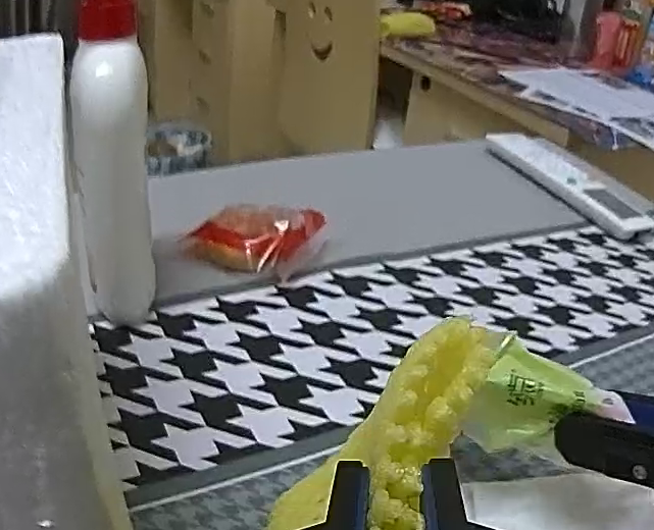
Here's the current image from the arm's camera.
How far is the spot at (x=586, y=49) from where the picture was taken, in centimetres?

110.2 centimetres

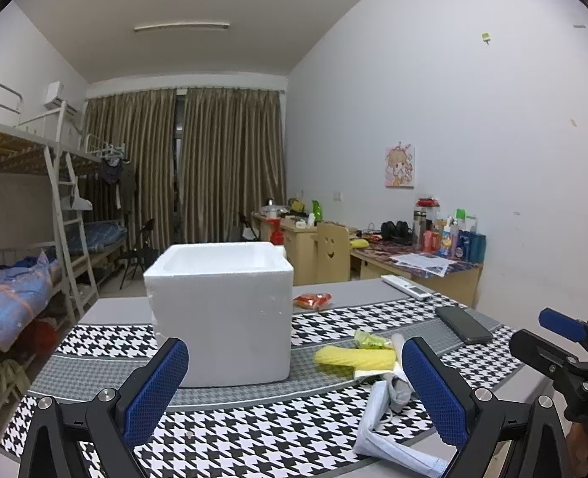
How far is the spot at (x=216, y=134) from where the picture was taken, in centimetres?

362.4 centimetres

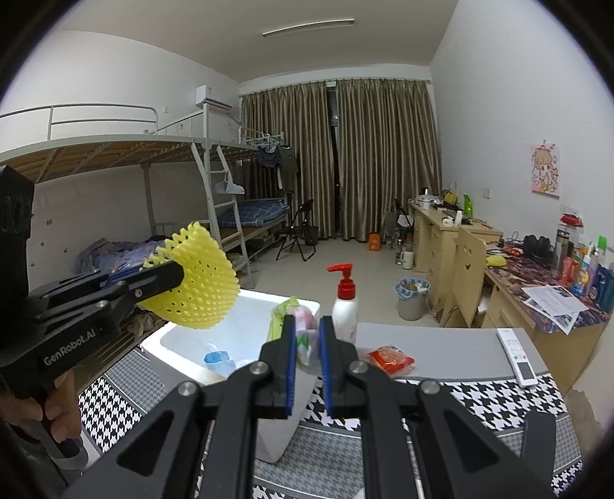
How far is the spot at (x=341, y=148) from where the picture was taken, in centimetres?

342.6 centimetres

